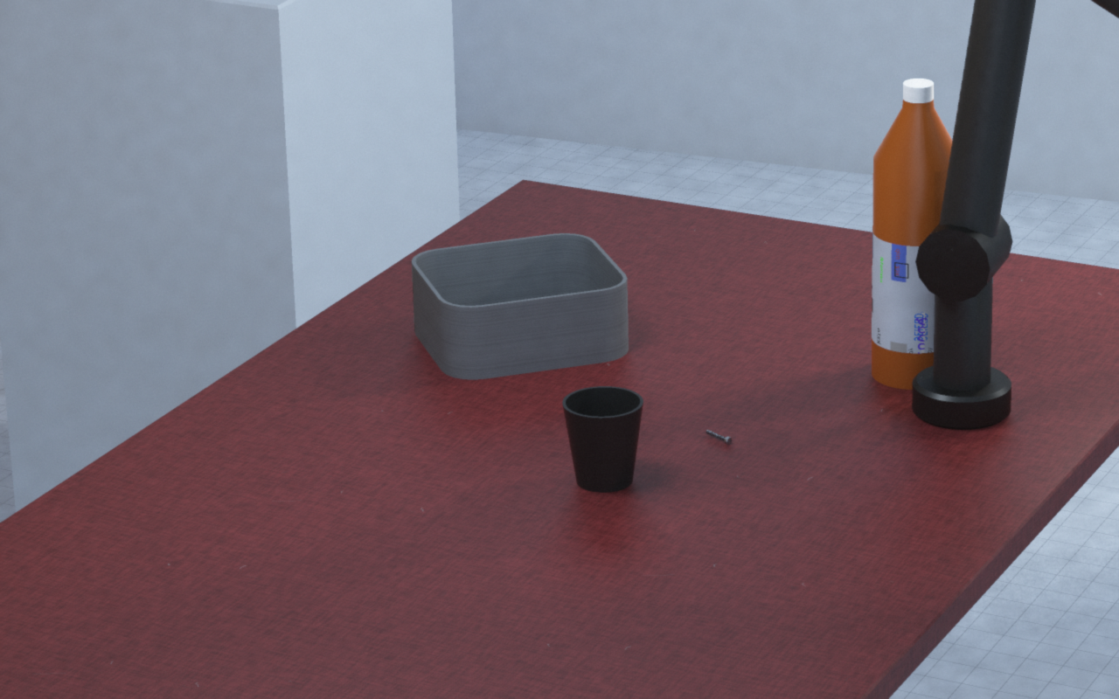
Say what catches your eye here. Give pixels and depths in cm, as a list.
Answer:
- bottle (902, 232): 362.7 cm

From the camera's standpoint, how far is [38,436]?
5.133 meters

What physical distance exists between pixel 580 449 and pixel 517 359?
1.002 ft

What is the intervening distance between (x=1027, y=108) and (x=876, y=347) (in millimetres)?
2910

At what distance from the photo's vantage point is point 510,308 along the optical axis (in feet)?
12.209

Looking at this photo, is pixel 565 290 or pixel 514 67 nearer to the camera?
pixel 565 290

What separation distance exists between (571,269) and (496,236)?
23.6cm

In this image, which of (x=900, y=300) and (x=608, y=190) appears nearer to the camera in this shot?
(x=900, y=300)

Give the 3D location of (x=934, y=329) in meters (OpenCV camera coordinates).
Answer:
(0.369, -0.019, 3.596)

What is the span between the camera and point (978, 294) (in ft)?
11.669

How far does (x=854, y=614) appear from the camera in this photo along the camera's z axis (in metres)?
3.218

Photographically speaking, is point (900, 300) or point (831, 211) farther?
point (831, 211)

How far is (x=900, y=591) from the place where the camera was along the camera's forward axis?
3260 mm

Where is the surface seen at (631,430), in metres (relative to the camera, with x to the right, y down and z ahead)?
(0.068, 0.077, 3.451)

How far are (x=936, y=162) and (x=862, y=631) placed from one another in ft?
1.994

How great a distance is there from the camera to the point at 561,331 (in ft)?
12.295

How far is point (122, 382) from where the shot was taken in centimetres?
502.7

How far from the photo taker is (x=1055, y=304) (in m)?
3.895
